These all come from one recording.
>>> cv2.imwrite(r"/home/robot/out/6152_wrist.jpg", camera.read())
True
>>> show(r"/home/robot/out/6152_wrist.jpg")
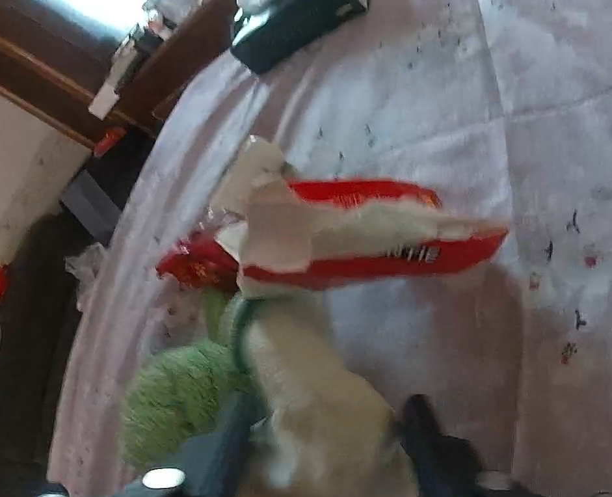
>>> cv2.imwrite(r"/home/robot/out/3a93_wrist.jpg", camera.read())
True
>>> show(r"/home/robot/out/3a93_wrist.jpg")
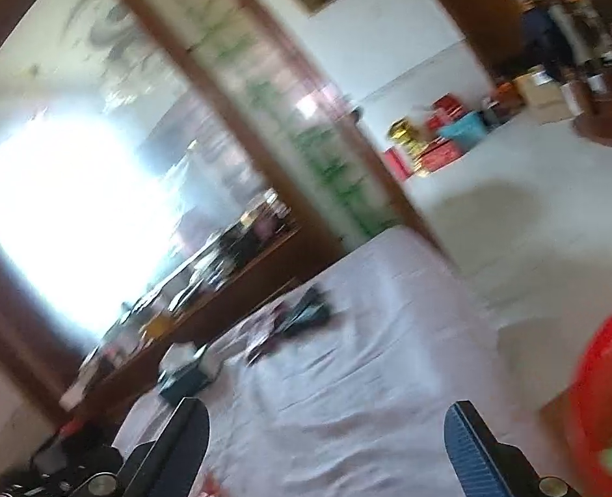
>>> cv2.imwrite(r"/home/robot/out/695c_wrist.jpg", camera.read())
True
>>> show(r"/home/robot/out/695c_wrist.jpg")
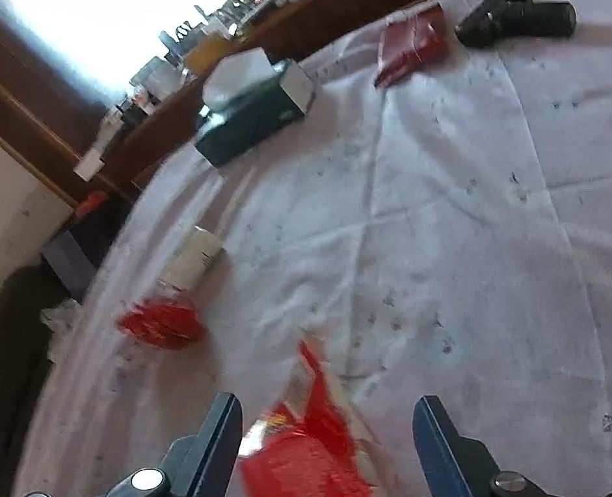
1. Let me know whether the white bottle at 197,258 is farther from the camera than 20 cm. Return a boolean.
True
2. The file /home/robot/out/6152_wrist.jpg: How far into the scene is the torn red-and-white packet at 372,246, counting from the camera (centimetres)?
10.6
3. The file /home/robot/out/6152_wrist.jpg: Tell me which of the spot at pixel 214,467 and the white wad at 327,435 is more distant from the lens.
white wad at 327,435
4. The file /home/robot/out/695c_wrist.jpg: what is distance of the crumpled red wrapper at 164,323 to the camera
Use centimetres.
26.6
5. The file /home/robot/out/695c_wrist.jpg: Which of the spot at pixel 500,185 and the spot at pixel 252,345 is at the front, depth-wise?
spot at pixel 500,185
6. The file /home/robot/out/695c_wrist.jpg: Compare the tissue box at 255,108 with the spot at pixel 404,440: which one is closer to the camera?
spot at pixel 404,440
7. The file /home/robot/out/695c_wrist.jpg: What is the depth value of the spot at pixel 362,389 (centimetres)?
16.8
